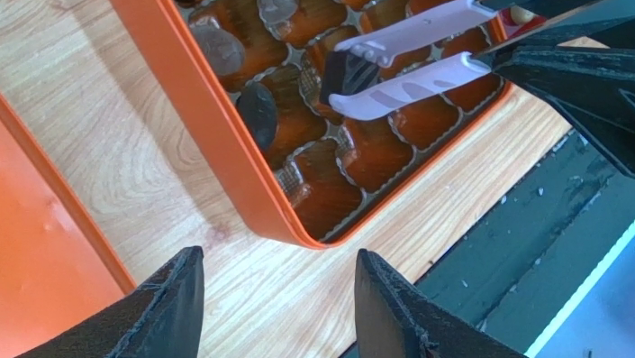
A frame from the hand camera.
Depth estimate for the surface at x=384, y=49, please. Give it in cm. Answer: ~26.2 cm
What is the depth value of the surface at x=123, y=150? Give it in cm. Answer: ~29.3 cm
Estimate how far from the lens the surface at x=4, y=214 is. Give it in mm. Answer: ~260 mm
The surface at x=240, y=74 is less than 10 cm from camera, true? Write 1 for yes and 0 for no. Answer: 0
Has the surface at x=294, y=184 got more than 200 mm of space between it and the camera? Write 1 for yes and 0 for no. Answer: 1
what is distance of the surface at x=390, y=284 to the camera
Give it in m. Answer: ~0.115 m
